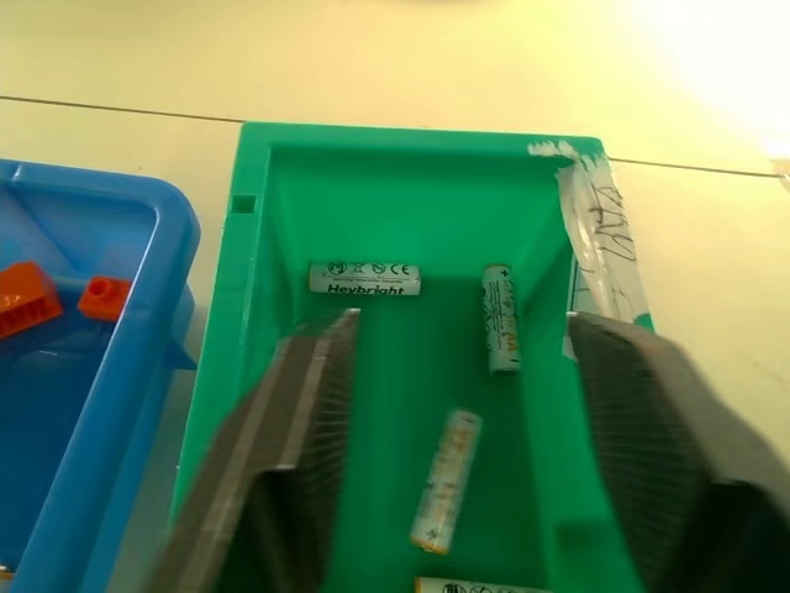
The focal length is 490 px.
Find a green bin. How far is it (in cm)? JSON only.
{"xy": [291, 173], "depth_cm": 16.3}
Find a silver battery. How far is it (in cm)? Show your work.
Position in the image: (498, 277)
Edge pixels: (495, 264), (505, 373)
Size in the image = sqrt((505 - 495)^2 + (373 - 264)^2) = 109 px
Real size: about 5.0 cm
Depth = focal length * real size / size in the image = 490 * 5.0 / 109 = 22.5 cm
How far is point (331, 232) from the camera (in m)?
0.20
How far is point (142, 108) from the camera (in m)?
0.28
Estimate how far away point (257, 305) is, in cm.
14.1
